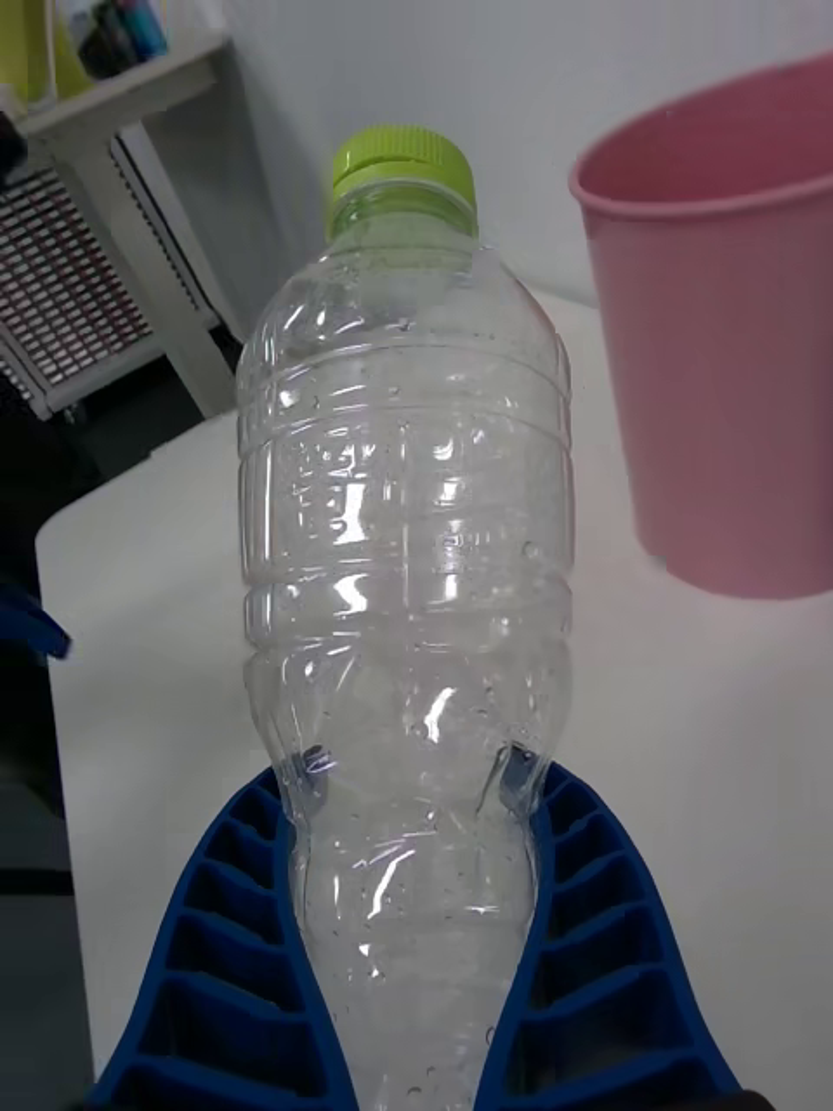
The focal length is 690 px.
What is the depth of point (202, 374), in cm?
149.2
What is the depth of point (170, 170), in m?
2.18
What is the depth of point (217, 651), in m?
0.50
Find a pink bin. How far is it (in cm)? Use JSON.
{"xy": [729, 365], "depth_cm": 28.8}
